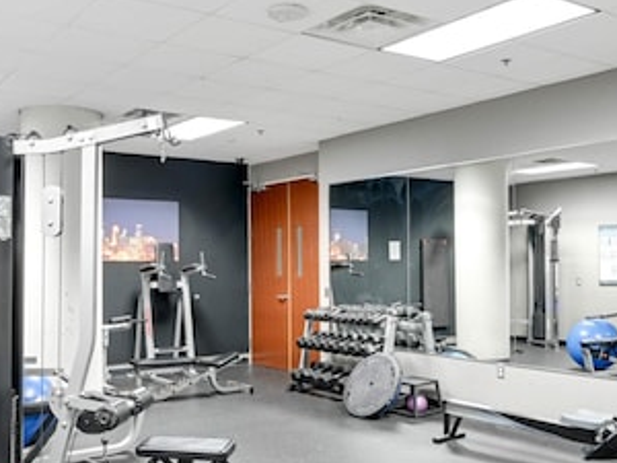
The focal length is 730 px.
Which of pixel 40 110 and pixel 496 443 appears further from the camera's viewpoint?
pixel 40 110

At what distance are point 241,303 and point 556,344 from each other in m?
4.58

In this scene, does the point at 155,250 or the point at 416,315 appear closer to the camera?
the point at 416,315

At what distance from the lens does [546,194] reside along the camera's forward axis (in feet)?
19.4

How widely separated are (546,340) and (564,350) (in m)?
0.25

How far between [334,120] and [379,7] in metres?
2.85

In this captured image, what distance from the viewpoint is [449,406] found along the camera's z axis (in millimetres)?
5171

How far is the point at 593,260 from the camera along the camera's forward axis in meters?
5.71

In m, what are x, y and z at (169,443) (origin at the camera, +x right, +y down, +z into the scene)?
(-0.65, 0.99, 3.35)

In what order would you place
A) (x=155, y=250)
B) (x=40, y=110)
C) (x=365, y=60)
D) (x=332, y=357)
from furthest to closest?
(x=155, y=250), (x=332, y=357), (x=40, y=110), (x=365, y=60)

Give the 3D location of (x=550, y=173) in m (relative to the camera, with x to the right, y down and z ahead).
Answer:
(1.85, -0.43, 5.79)

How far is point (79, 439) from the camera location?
520 centimetres

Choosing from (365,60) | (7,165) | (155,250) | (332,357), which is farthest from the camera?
(155,250)

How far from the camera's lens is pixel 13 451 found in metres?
3.45

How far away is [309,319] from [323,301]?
47 cm

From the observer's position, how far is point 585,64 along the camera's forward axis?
4.99 metres

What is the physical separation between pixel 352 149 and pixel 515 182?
6.09 feet

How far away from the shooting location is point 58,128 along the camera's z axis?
238 inches

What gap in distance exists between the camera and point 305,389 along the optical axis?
23.7 ft

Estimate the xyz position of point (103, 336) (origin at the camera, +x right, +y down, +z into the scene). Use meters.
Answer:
(-1.94, 0.99, 6.80)

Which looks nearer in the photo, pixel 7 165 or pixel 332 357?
pixel 7 165

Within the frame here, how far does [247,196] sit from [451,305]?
3.66 metres

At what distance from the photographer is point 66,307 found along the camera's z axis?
6061 mm
